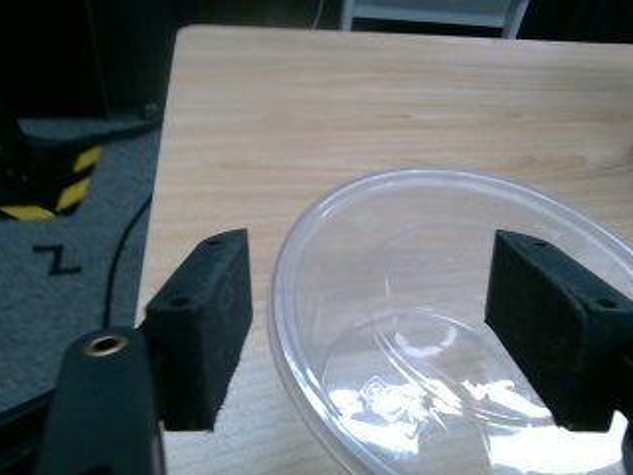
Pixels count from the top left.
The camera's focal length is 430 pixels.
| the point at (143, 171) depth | 1.235 m |
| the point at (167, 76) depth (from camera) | 1.342 m |
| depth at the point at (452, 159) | 0.288 m |
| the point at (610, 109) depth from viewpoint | 0.370 m |
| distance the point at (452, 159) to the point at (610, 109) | 0.197 m |
